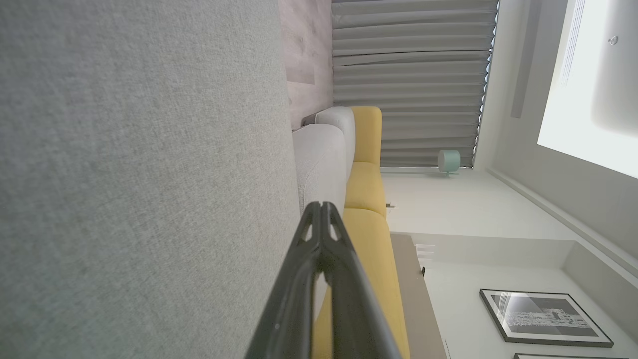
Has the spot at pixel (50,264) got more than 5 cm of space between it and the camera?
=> yes
